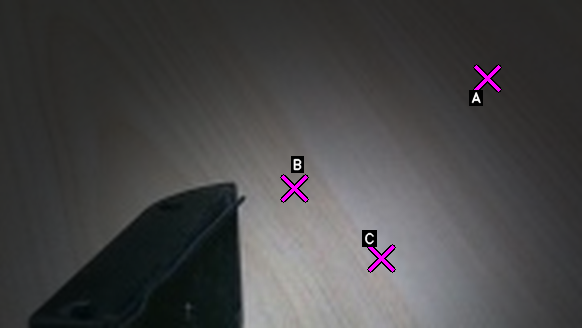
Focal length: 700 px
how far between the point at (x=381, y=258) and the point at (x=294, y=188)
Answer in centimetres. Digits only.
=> 2.7
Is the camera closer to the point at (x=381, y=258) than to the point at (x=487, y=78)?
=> Yes.
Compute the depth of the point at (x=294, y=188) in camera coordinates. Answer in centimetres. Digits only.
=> 16.1
